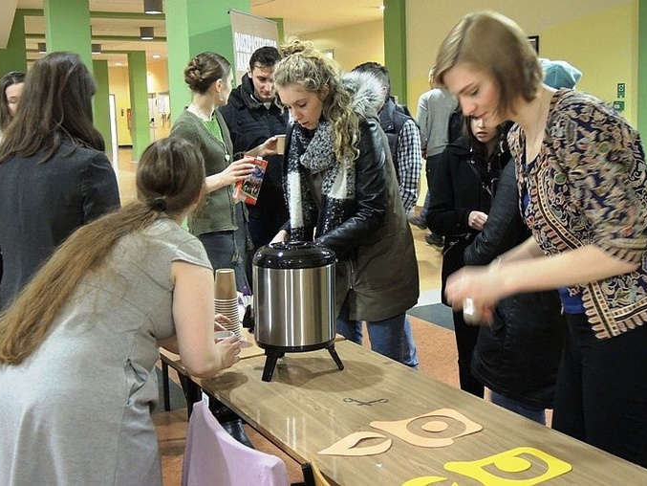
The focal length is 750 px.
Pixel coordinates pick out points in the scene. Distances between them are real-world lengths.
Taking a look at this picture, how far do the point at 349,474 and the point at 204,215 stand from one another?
2.06 metres

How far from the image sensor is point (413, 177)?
11.6ft

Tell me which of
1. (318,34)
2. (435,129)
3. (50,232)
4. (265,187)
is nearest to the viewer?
(50,232)

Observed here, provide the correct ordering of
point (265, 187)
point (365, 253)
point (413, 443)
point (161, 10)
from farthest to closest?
1. point (161, 10)
2. point (265, 187)
3. point (365, 253)
4. point (413, 443)

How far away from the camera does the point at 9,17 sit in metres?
10.0

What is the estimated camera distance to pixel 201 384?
1.82 m

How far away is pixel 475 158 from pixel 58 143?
1313 millimetres

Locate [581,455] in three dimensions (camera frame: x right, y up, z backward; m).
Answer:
(0.45, -0.37, -1.31)

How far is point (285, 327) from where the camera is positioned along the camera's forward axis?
72.0 inches

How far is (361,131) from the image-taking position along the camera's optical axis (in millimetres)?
2341

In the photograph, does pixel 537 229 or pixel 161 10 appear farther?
pixel 161 10

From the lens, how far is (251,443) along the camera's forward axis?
298 cm

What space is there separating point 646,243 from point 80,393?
1.08m

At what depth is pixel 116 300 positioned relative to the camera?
1530 mm

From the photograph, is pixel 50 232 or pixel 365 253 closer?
pixel 50 232

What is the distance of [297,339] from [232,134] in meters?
2.21

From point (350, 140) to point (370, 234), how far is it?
304 mm

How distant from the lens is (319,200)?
8.06ft

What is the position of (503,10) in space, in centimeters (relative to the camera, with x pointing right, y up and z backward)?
(181, 234, -751)

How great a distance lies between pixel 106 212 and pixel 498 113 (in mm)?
1105

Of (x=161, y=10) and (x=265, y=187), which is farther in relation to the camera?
(x=161, y=10)

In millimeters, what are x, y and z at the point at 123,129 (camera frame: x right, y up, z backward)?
(-8064, 4573, -30281)

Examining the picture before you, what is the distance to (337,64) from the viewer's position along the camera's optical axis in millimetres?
2385
